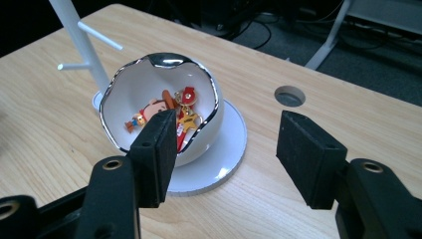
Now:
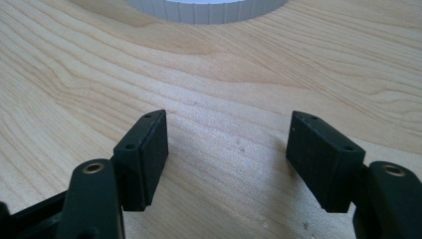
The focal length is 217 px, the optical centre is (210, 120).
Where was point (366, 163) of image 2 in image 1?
on the gripper
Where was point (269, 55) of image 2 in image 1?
[212, 224]
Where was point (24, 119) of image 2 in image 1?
out of view
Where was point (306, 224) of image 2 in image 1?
out of view
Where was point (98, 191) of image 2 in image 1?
on the gripper
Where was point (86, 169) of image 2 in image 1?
on the gripper
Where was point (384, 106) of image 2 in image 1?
out of view
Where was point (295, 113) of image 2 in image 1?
on the gripper
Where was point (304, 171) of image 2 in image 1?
on the gripper
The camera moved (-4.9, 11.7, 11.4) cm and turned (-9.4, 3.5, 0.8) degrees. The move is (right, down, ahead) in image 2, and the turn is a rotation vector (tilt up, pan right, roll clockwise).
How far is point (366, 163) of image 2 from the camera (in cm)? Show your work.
In image 1: it moves with the camera, so can't triangulate
Depth by eye ≈ 10.4 cm
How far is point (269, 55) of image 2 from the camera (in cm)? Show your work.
In image 1: (212, 224)
Lens distortion: small
Without the rotation = (212, 224) rotated by (9.4, -3.5, -0.8) degrees = (200, 183)
Parallax in y = 183 − 55 = 128 px
Pixels from centre = 183 − 120 = 63 px
Depth = (focal length × move down − pixels from centre × move ahead) / parallax = (217 × 11.7 − 63 × 11.4) / 128 = (2538.9 − 718.2) / 128 = 1820.7 / 128 = 14.2 cm
